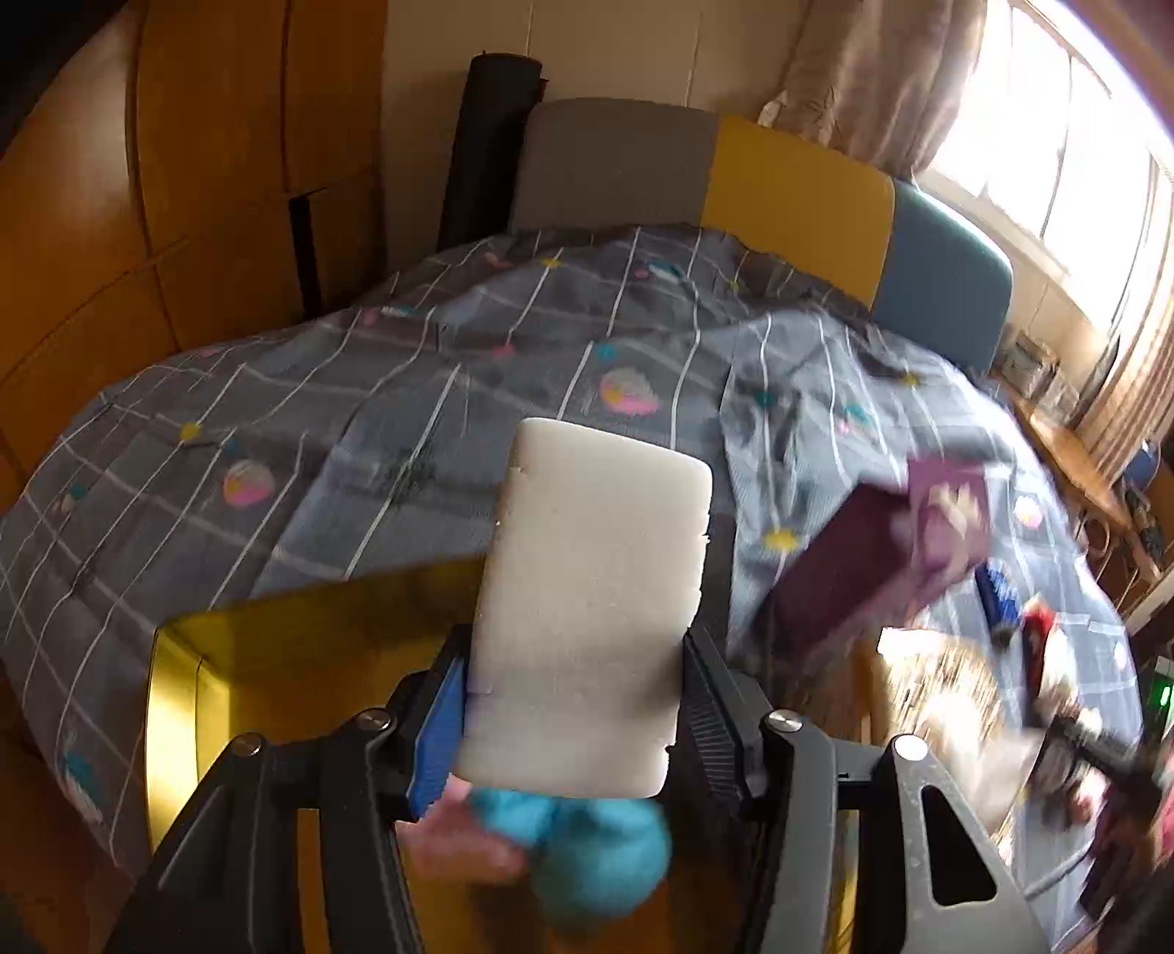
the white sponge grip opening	5 cm
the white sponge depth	11 cm
